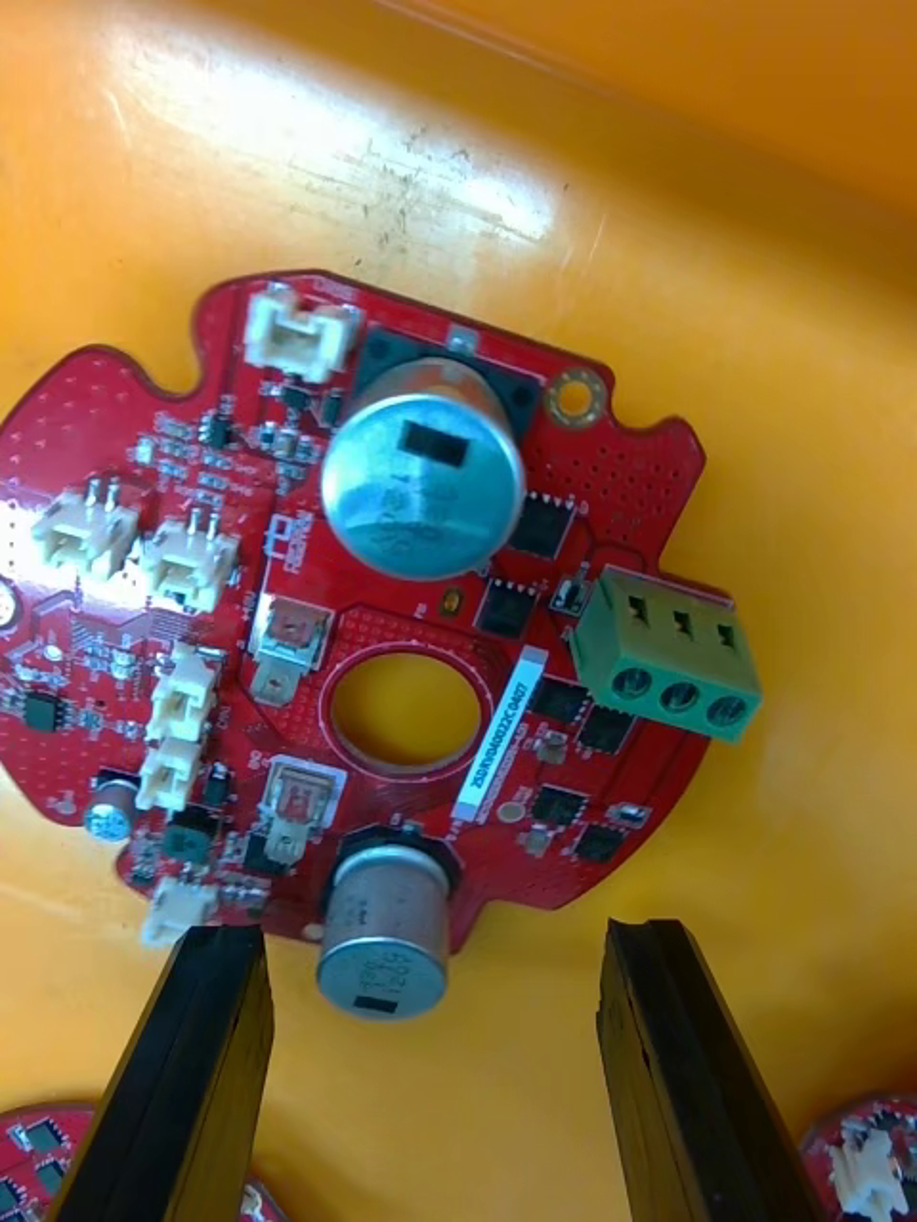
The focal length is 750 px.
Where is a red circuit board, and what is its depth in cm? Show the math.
Position in the image: (363, 629)
Opposite edges: (84, 829), (612, 383)
Size in the image = sqrt((612 - 84)^2 + (829 - 383)^2) = 691 px
Physical size: about 8.6 cm
Depth = focal length * physical size / size in the image = 750 * 8.6 / 691 = 9.3 cm
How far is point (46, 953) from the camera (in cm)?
12.3
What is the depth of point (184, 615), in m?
0.09
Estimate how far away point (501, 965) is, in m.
0.11
